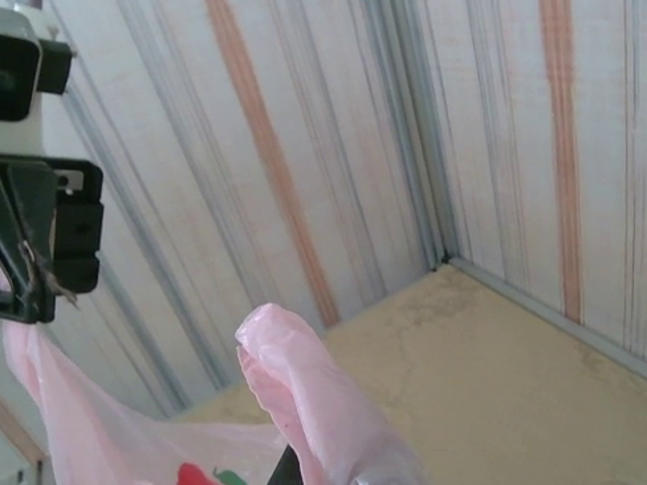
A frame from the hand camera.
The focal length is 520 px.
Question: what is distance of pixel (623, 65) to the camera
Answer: about 52.3 centimeters

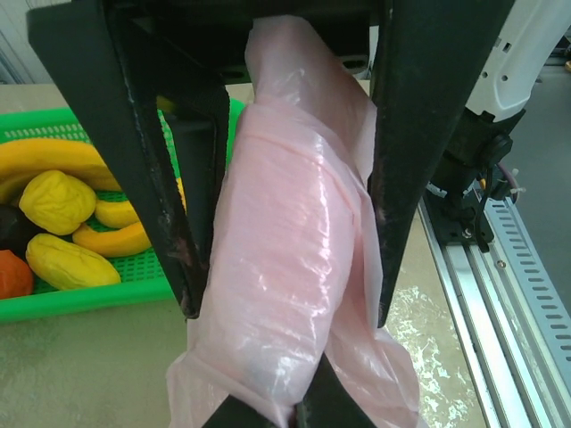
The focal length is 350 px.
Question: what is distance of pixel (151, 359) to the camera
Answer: about 35.3 centimeters

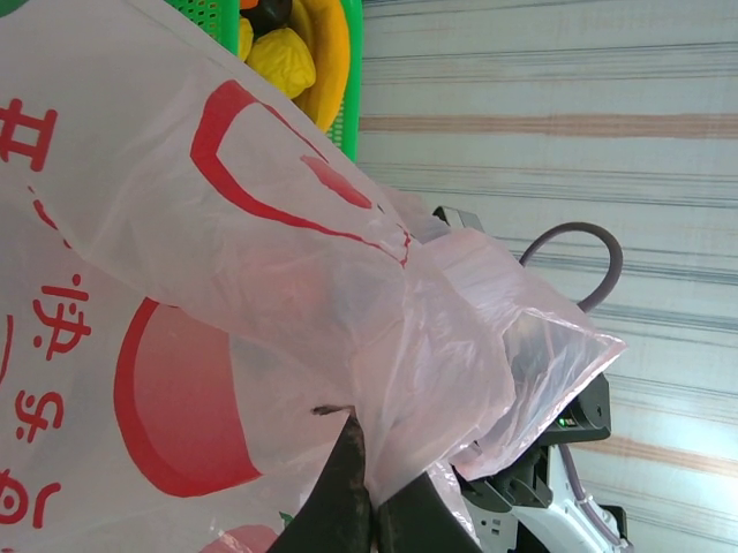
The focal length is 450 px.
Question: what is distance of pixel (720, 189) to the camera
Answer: about 66.9 centimeters

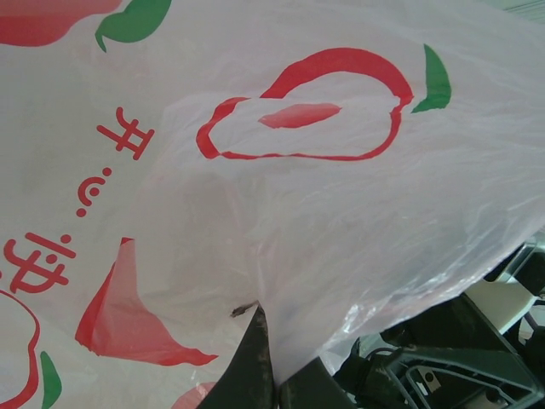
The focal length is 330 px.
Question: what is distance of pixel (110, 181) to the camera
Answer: about 19.1 centimeters

